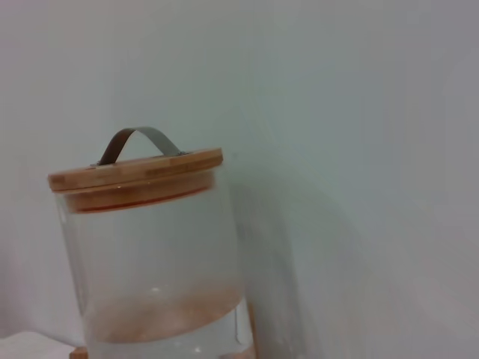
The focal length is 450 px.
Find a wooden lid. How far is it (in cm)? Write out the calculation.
Position in the image: (157, 167)
Opposite edges: (49, 183), (222, 158)
Size in pixels = √((222 − 49)² + (183 − 158)²) = 175 px
True size ≈ 14.4 cm
Depth = focal length × true size / size in pixels = 450 × 14.4 / 175 = 37.0 cm
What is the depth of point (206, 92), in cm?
50.3
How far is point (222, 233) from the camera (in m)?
0.41
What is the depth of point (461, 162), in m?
0.35
